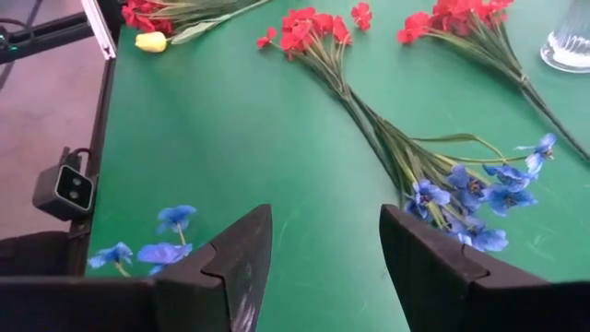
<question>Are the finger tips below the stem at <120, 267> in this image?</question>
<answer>no</answer>
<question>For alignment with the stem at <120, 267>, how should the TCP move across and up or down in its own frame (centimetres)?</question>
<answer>left by 17.4 centimetres, then down by 12.5 centimetres</answer>
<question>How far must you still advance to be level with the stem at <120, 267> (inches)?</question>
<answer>roughly 4.9 inches</answer>
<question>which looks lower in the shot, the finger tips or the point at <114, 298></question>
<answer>the point at <114, 298></answer>
